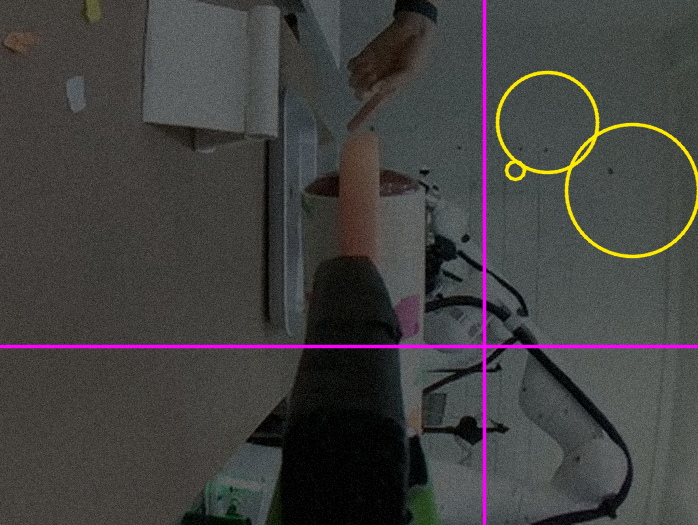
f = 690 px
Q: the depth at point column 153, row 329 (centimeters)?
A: 52
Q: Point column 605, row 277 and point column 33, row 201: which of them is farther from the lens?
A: point column 605, row 277
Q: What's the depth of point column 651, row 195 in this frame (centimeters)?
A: 386
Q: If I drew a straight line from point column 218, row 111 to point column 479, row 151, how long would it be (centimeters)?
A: 374
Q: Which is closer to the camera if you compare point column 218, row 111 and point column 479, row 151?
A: point column 218, row 111
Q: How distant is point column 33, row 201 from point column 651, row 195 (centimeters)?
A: 405
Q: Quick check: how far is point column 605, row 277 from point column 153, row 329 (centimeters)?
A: 378
